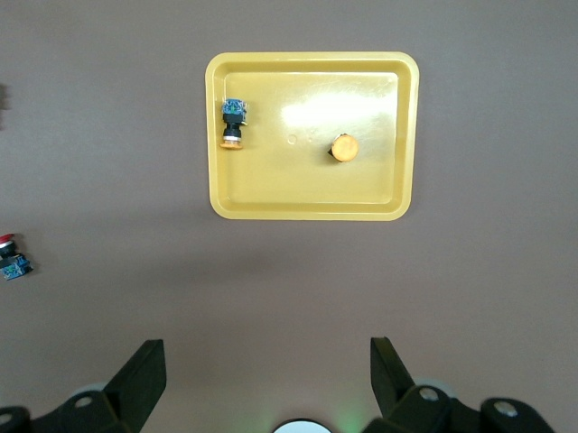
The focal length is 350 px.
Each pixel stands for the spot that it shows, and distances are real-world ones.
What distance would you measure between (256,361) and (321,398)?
0.488 feet

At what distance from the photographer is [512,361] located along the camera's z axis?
649 mm

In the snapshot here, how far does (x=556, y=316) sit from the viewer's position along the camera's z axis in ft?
2.06

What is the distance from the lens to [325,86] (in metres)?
0.57

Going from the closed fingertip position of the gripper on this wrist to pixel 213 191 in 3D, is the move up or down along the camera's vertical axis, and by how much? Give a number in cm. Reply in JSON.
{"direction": "up", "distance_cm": 10.4}

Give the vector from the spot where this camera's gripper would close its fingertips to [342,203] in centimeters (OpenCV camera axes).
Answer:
(10.0, -8.5, 44.3)

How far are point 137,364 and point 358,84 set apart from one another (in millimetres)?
542

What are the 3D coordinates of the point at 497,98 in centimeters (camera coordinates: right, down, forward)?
(33.2, -19.2, 55.8)

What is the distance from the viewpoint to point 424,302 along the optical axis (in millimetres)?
634

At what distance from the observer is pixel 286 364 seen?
672 mm

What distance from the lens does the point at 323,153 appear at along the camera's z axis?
59.1 centimetres

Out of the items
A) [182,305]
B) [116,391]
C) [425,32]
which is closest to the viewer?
[116,391]

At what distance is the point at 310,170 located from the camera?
0.60 metres

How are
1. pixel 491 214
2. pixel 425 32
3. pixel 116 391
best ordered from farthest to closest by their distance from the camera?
pixel 491 214, pixel 425 32, pixel 116 391

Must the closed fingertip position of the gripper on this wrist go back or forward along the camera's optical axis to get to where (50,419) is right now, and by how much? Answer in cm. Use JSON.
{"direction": "back", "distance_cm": 6.0}

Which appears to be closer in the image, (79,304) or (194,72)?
(194,72)

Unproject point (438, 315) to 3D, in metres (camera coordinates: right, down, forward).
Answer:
(0.270, 0.179, 0.638)

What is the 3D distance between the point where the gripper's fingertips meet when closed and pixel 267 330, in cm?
52.0

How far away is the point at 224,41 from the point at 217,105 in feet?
0.34

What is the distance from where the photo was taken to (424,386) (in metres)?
0.11

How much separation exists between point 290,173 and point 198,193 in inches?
6.51

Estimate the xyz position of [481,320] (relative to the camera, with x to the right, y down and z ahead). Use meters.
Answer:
(0.350, 0.189, 0.636)

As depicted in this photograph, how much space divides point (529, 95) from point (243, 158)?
18.73 inches

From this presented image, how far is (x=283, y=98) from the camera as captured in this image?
0.58 m

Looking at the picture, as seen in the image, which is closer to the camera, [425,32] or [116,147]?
[425,32]

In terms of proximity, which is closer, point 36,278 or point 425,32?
point 425,32

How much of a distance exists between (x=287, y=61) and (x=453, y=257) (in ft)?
1.43
